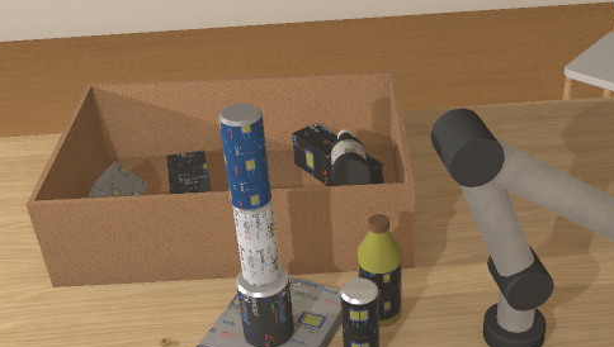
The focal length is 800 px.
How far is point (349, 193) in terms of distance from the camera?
1256 millimetres

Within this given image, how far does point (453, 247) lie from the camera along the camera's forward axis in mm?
1379

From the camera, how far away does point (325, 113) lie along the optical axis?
1624mm

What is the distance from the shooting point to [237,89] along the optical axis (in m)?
1.60

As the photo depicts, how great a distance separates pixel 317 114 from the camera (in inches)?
64.00

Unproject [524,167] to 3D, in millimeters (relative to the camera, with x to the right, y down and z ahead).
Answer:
(272, -7, 987)

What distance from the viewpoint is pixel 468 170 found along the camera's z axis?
3.144 ft

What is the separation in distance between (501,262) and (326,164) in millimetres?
518

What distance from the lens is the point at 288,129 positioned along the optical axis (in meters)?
1.65

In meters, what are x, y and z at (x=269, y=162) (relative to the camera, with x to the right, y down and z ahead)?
(-0.075, -0.022, 1.638)

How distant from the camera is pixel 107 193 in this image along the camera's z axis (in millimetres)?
1423

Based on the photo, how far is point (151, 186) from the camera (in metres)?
1.59

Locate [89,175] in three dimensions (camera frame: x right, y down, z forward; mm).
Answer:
(-409, 4, 1557)

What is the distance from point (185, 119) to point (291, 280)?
1.612 ft
